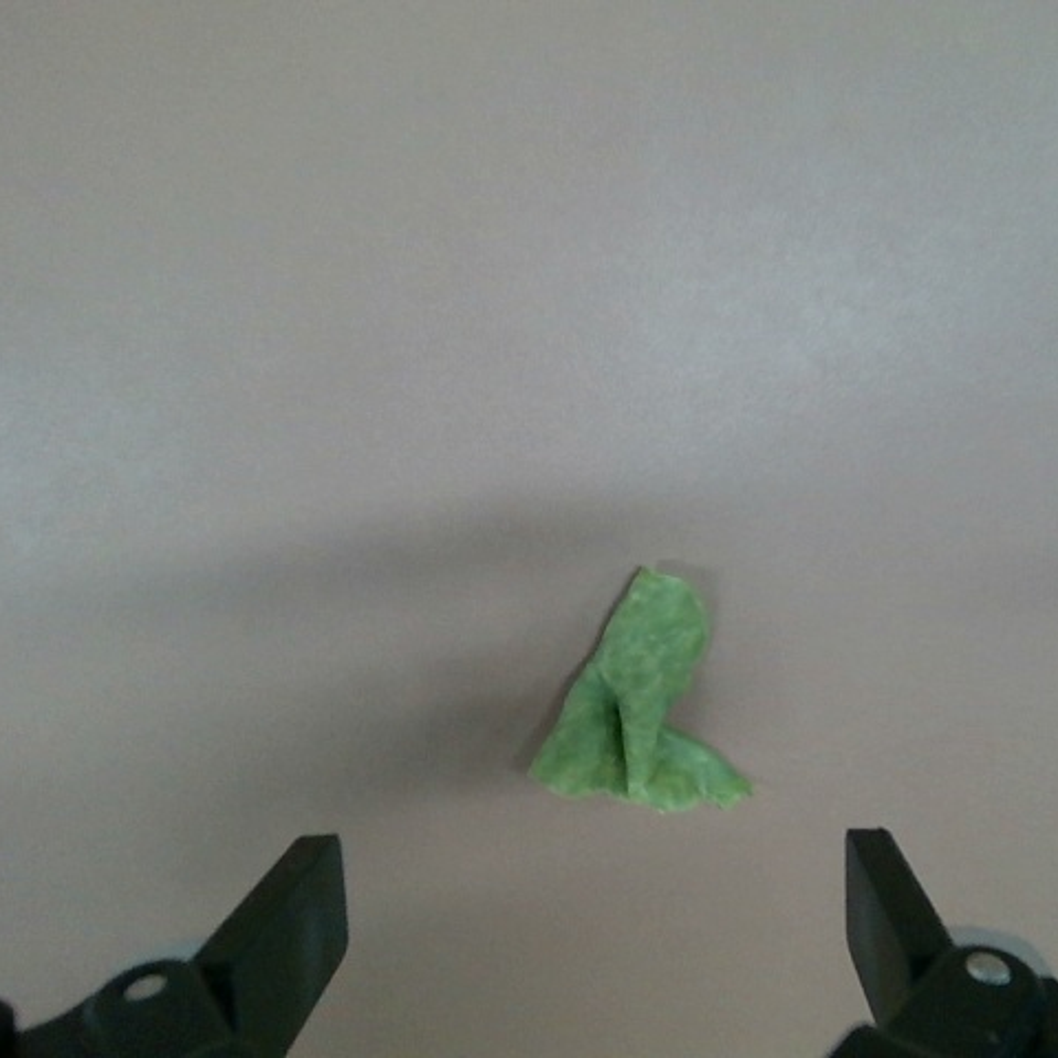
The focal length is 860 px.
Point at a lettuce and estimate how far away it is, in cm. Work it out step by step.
Position in the image: (638, 715)
Endpoints: (636, 804), (672, 573)
Size in pixels = sqrt((672 - 636)^2 + (804 - 573)^2) = 234 px
True size: about 10.9 cm
Depth = focal length * true size / size in pixels = 860 * 10.9 / 234 = 40.1 cm
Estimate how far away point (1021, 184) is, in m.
0.364
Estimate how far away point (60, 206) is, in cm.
36.5
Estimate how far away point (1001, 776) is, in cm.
40.3
